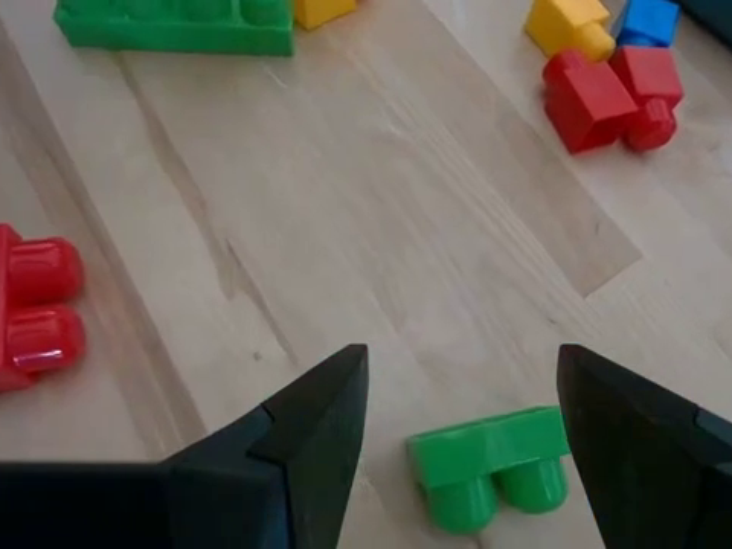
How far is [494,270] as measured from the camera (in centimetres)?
25.3

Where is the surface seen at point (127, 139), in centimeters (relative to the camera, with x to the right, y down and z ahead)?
(-12.7, -7.2, 27.8)

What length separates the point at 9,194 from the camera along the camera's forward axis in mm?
262

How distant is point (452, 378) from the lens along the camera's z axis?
9.04 inches

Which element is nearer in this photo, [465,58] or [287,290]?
[287,290]

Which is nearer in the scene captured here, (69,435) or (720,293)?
(69,435)

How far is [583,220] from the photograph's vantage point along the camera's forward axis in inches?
10.51

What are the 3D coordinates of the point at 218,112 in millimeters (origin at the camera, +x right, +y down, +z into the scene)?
(-82, -91, 287)

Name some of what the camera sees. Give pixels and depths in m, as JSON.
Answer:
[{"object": "small green brick", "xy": [490, 464], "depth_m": 0.186}]

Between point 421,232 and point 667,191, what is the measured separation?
154 millimetres

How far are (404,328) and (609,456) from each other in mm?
163

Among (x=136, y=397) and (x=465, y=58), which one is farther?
(x=465, y=58)

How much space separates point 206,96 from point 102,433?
18.5cm

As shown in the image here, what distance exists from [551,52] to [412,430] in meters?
0.252

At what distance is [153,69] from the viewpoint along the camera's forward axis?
29.8 centimetres

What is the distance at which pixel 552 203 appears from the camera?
0.271m

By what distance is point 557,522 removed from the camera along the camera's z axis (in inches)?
8.07

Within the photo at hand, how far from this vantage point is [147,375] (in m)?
0.228
